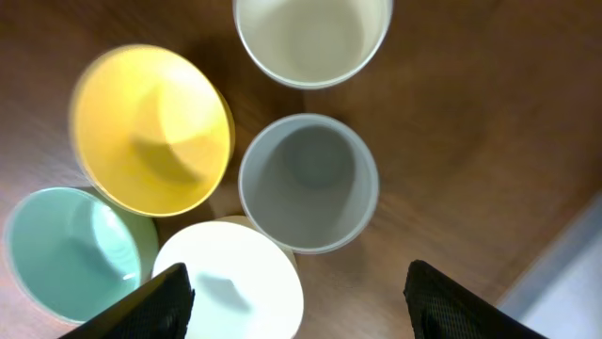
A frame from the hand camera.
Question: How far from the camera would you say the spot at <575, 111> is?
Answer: 218mm

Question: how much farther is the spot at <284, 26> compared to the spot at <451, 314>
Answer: 152mm

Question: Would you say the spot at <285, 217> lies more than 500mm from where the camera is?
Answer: no

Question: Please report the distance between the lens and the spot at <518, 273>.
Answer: 246mm

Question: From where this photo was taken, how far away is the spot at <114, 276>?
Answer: 296mm

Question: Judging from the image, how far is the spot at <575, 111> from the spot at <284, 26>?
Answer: 219mm

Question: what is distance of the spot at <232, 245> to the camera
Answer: 266mm

